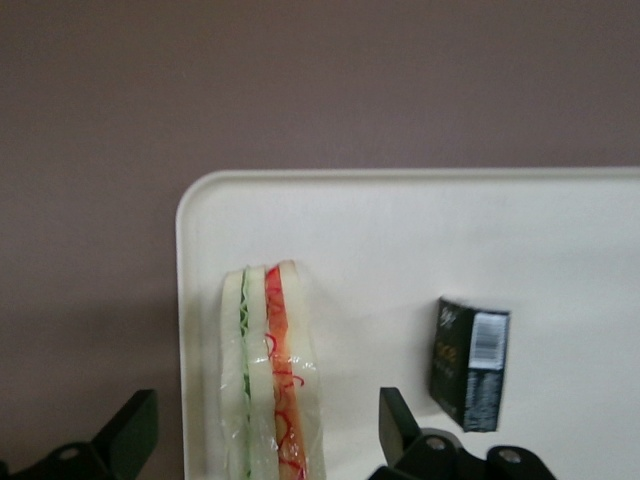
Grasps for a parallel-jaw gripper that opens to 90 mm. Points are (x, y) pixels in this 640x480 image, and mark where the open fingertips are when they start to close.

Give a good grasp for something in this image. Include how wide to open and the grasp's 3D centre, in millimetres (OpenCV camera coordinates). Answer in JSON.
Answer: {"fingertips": [[447, 422], [473, 292]], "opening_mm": 89, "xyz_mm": [93, 76, 261]}

